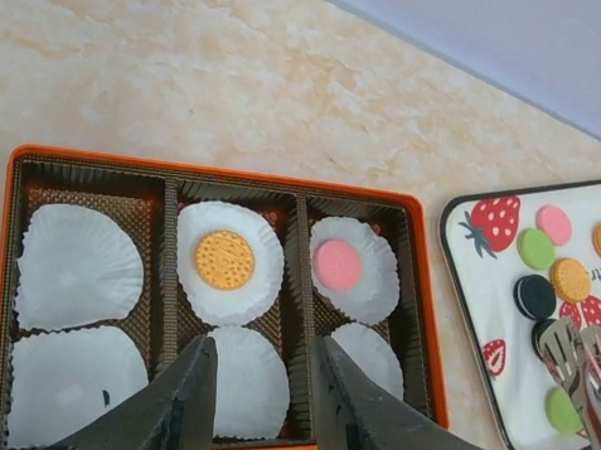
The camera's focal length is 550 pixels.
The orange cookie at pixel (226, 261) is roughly 47 millimeters across.
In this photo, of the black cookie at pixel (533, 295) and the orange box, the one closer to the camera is the orange box.
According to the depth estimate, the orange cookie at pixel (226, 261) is 428 millimeters from the camera.
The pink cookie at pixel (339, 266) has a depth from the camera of 470 millimeters.
